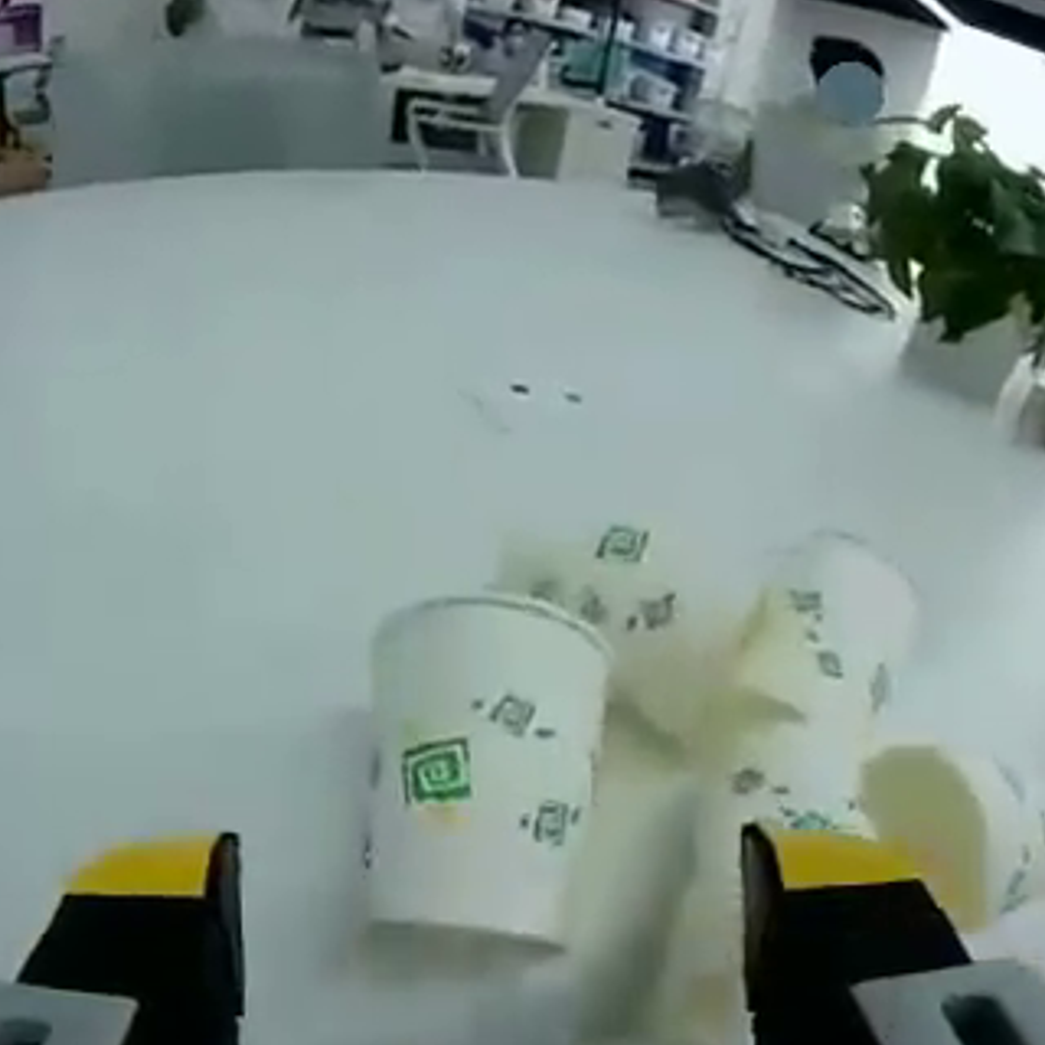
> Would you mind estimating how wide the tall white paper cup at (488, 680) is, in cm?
I'd estimate 5.2 cm.
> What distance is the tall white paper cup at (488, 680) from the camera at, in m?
The tall white paper cup at (488, 680) sits about 0.164 m away.
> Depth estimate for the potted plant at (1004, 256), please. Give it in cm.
Around 52.2 cm.
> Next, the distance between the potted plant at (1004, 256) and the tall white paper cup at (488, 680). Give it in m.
Around 0.703 m, point to point.
